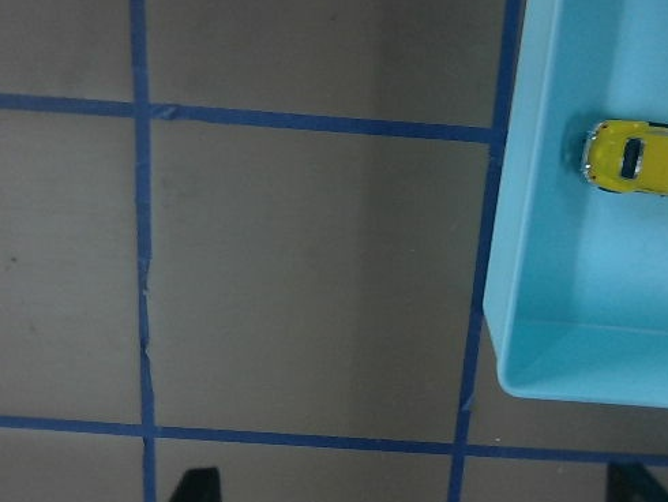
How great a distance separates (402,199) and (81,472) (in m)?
0.331

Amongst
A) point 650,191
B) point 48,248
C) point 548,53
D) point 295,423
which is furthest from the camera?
point 295,423

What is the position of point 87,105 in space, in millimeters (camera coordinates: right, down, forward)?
(-163, -96, 428)

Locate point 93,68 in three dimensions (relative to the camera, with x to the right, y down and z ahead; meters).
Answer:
(-0.157, -0.119, 0.421)

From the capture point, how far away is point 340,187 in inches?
17.13

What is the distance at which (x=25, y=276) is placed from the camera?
0.464 meters

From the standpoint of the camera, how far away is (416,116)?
41.9 cm

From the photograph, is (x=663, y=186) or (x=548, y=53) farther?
(x=663, y=186)

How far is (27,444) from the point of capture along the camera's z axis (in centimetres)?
50.3

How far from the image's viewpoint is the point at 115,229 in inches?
17.77

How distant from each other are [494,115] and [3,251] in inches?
13.95

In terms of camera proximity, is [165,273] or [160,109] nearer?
[160,109]

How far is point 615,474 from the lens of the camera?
138 millimetres

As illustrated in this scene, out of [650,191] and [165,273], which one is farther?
[165,273]

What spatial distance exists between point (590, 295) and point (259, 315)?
238 millimetres

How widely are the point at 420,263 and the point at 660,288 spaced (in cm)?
17.1

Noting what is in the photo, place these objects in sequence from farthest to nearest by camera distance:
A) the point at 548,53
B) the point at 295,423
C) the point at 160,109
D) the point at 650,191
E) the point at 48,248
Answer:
1. the point at 295,423
2. the point at 48,248
3. the point at 160,109
4. the point at 650,191
5. the point at 548,53

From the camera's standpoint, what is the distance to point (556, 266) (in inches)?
17.30

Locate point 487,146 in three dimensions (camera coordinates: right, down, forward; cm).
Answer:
(10.3, -7.0, 42.2)

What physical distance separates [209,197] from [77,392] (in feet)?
0.609

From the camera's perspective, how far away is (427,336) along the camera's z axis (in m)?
0.462

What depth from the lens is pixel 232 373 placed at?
478mm

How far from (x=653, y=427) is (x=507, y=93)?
0.918 ft
